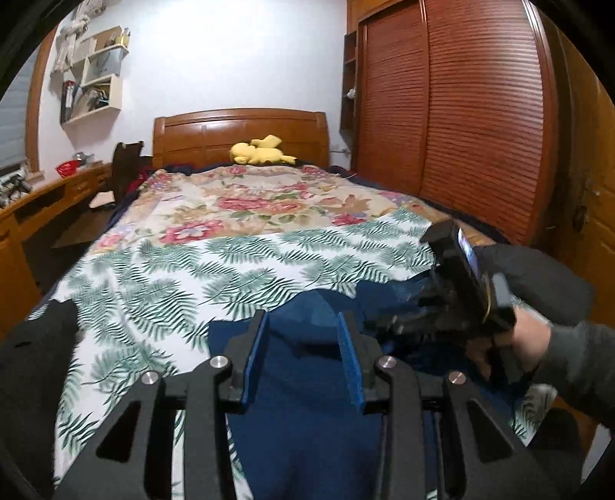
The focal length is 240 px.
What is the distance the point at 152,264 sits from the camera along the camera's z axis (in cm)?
47.8

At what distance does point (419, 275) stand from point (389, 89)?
136.4 cm

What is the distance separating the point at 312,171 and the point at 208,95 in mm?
1099

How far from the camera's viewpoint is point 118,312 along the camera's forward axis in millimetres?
317

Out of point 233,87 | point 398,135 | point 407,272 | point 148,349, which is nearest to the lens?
point 148,349

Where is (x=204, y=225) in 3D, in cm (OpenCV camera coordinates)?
(-34.2, -8.4, 73.5)

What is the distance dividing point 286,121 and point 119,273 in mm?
1763

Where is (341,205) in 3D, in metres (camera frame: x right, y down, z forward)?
(0.136, -0.179, 0.945)

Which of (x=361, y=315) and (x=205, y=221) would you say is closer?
(x=361, y=315)

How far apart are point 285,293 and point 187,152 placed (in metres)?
1.64

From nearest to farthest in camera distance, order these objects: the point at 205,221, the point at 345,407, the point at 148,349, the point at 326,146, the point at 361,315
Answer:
the point at 345,407, the point at 148,349, the point at 361,315, the point at 205,221, the point at 326,146

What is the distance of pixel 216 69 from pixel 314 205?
1573 millimetres

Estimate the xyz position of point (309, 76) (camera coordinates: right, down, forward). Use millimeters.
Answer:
(20, -1548, 1697)

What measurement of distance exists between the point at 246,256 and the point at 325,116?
1838 millimetres

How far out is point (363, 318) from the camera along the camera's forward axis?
368mm

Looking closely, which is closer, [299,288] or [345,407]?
[345,407]

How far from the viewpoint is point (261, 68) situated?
153.9 cm

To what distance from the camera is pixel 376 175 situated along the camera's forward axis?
1538 millimetres

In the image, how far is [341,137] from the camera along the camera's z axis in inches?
81.04

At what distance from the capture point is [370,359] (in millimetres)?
80

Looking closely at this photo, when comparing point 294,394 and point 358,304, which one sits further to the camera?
point 358,304

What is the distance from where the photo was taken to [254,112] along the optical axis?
1662 mm

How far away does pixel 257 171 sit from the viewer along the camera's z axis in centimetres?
150.1
